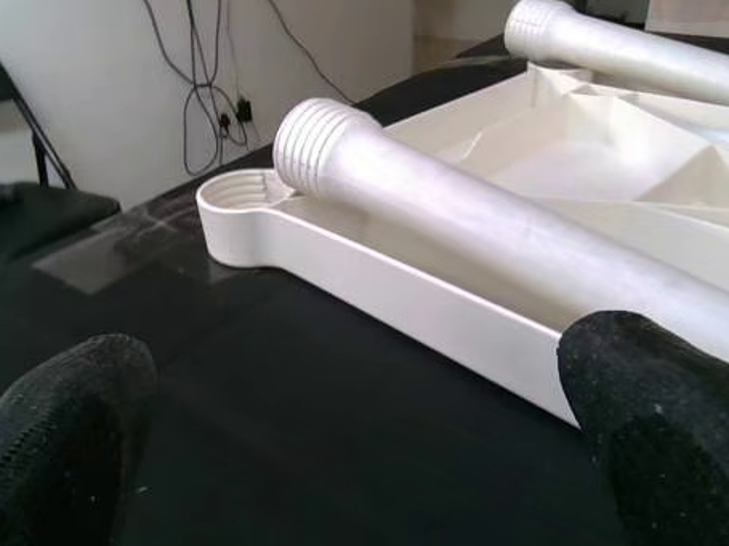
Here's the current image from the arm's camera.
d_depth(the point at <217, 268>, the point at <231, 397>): 76 millimetres
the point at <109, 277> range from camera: 310 millimetres
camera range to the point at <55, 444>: 68 millimetres
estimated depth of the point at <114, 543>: 79 millimetres
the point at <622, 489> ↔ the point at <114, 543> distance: 66 millimetres
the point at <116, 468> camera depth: 78 millimetres
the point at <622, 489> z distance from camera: 88 millimetres
